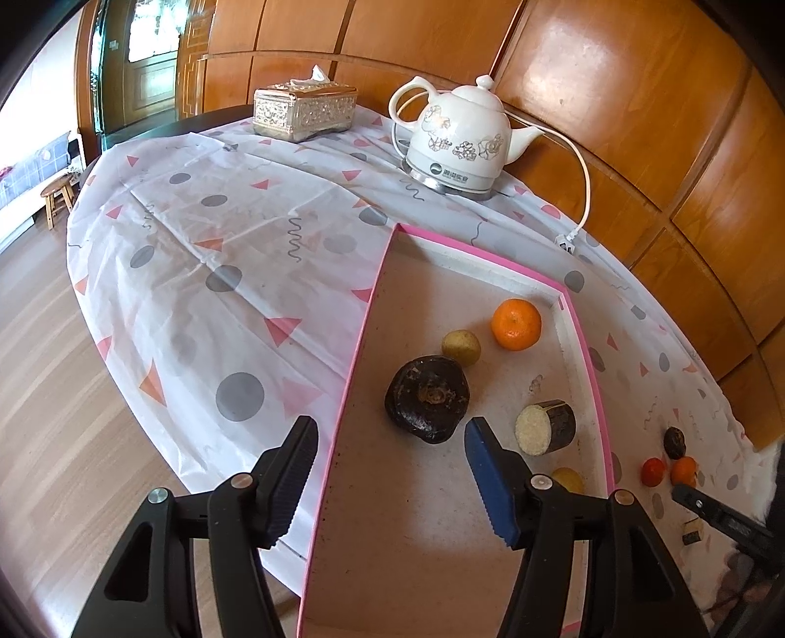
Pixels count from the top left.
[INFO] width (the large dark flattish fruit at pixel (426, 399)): 4.4 centimetres
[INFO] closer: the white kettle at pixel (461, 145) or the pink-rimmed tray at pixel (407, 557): the pink-rimmed tray
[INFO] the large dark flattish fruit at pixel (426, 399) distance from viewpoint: 16.1 centimetres
